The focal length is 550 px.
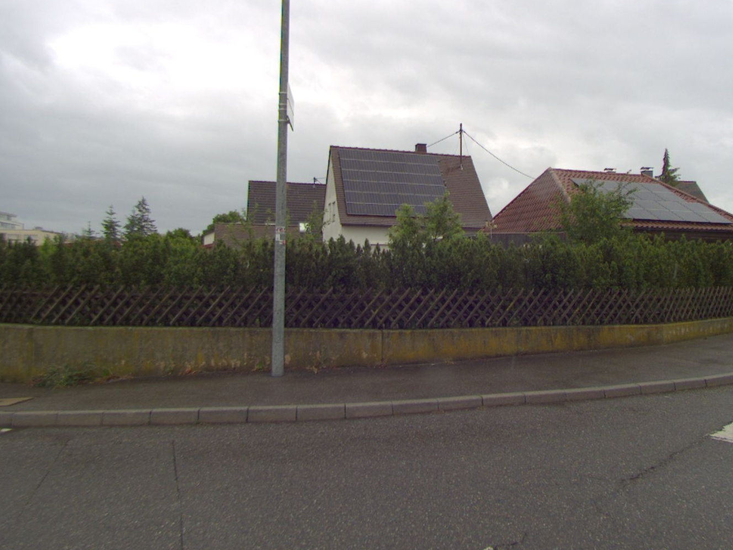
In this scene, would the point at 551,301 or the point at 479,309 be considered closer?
the point at 479,309

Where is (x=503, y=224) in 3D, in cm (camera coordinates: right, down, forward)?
(588, -210, 2325)

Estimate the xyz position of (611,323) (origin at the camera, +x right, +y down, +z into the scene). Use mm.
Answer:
(4009, 760, 8864)

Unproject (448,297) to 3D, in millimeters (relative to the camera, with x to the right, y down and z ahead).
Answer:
(1231, 327, 8144)

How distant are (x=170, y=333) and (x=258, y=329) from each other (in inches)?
48.9

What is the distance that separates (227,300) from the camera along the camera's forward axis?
26.8 ft

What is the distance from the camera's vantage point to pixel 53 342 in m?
8.00

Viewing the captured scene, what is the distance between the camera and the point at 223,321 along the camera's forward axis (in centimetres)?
813

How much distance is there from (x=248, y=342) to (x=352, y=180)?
978 inches

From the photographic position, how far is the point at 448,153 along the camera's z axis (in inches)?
1386

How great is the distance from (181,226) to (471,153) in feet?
70.1

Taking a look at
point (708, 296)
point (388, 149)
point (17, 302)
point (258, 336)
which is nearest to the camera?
point (258, 336)

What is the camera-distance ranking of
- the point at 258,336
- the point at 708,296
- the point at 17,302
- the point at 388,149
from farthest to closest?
the point at 388,149 > the point at 708,296 > the point at 17,302 > the point at 258,336

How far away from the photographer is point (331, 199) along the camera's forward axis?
3411 cm

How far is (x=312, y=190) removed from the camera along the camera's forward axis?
53.8 meters

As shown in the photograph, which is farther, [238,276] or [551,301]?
[551,301]

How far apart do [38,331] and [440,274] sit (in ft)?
19.3

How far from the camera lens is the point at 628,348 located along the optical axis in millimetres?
8719

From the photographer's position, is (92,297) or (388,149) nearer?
(92,297)

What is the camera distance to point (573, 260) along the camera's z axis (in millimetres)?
8532

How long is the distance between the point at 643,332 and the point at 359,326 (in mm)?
4803

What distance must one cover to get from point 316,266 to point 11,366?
4537mm

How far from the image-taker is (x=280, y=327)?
7.35 metres
